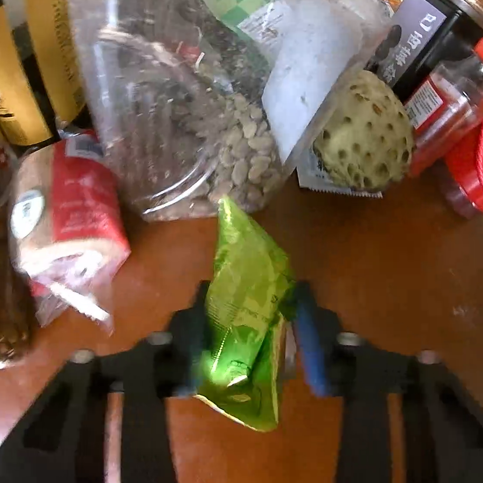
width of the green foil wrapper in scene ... 3 centimeters.
